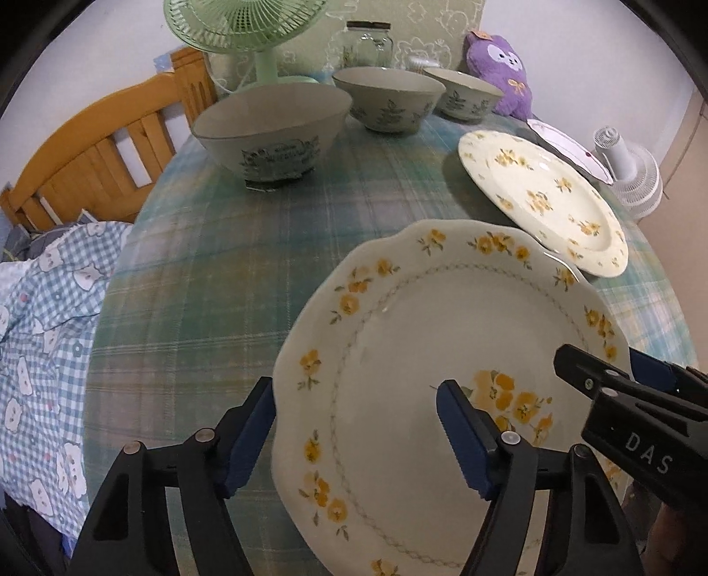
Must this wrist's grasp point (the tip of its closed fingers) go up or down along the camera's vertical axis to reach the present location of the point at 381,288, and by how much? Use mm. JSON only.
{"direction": "up", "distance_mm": 45}

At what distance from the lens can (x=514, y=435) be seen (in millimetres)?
69

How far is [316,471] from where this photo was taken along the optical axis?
3.67 inches

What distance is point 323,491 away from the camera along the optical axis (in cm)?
8.9

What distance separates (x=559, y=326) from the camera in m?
0.140

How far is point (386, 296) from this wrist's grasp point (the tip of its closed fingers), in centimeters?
4.4

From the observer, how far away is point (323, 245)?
0.589 ft

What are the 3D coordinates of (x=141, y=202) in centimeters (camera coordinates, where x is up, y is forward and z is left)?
(29.6, 53.6, 59.7)

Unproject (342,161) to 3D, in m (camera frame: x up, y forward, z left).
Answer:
(0.141, 0.232, 0.013)

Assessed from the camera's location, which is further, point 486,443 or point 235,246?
point 235,246

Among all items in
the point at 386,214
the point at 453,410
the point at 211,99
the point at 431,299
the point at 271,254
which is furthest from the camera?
the point at 211,99

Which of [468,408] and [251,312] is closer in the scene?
[468,408]

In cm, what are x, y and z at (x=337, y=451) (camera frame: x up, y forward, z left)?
(-6.0, 10.3, 0.8)

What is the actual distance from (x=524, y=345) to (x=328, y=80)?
54.2 centimetres

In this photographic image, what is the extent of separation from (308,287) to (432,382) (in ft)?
0.295

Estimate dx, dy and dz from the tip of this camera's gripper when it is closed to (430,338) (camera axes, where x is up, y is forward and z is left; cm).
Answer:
(2.0, 0.7, -3.9)

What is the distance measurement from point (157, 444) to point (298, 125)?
206 mm

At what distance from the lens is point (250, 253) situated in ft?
0.572

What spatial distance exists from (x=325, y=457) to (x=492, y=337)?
0.358 feet

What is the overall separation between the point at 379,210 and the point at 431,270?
7.8cm

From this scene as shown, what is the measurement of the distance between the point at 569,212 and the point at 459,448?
281mm

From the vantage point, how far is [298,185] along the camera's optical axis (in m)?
0.211

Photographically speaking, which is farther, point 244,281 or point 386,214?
point 386,214

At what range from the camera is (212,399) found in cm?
12.7

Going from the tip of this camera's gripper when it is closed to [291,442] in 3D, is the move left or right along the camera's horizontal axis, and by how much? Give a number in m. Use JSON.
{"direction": "left", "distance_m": 0.025}

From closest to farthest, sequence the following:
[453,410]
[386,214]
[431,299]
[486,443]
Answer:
[486,443], [453,410], [431,299], [386,214]

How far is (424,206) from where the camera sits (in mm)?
204
